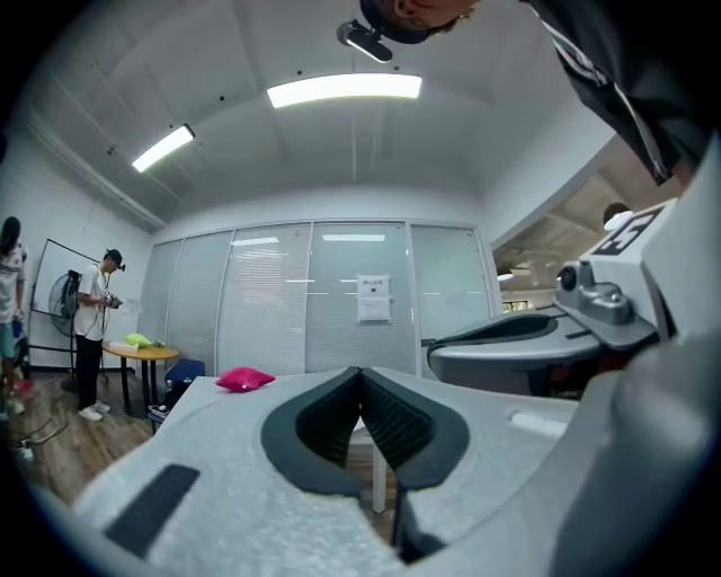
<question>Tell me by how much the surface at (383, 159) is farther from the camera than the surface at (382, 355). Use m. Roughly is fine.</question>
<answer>0.6</answer>
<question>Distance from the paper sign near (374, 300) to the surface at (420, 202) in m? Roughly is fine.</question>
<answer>1.4</answer>
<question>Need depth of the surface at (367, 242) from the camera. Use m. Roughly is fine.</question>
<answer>1.9</answer>
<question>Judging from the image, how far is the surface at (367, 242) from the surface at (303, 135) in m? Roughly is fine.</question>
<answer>1.9</answer>
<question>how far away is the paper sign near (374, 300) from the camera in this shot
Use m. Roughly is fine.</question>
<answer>1.7</answer>
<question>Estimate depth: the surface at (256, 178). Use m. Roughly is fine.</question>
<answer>2.2</answer>
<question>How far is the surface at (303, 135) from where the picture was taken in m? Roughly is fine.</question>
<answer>1.9</answer>
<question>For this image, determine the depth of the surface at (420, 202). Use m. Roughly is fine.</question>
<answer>2.0</answer>
